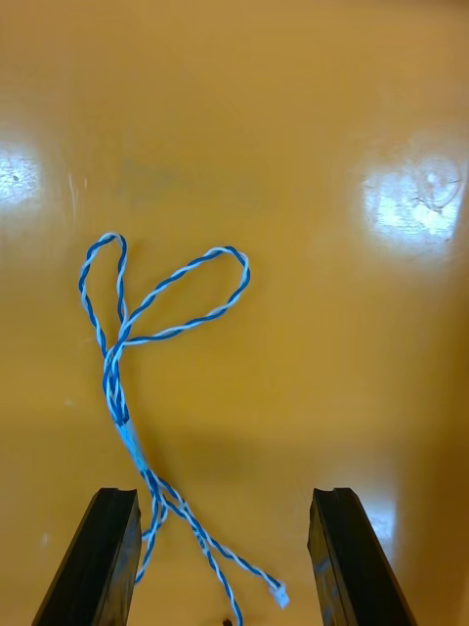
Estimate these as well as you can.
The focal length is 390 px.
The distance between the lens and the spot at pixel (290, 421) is 145 millimetres.
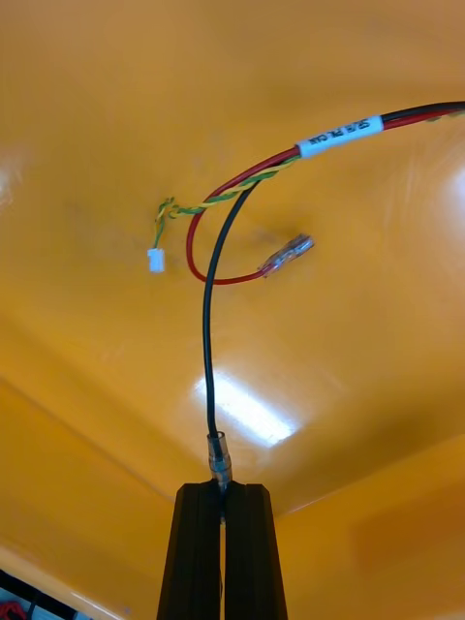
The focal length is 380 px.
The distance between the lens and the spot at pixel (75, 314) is 175 millimetres.
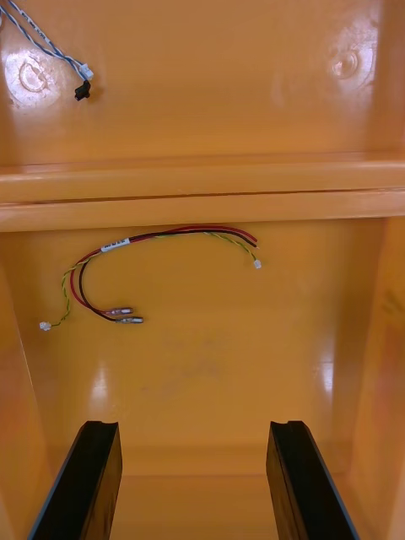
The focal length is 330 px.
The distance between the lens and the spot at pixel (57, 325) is 284 millimetres.
